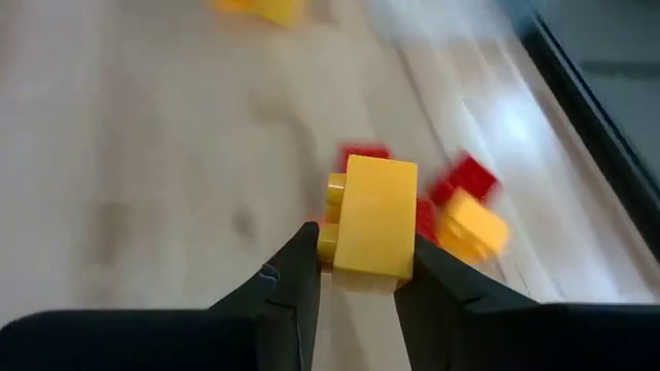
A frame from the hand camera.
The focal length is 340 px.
| range to pixel column 552, row 115 | 0.284 m |
| less depth (the yellow block at column 368, row 217 vs pixel column 236, row 80) | The yellow block at column 368, row 217 |
| pixel column 505, row 110 camera range | 0.274 m |
| line length the yellow block at column 368, row 217 to pixel column 552, row 115 | 0.277 m |
| depth to pixel column 296, row 33 | 0.265 m |
| greater camera distance (pixel column 65, row 241, pixel column 338, row 175) | Pixel column 65, row 241 |
| 3D distance between pixel column 338, row 175 and pixel column 443, row 233 | 0.114 m |
| camera depth of pixel column 443, row 233 | 0.185 m |
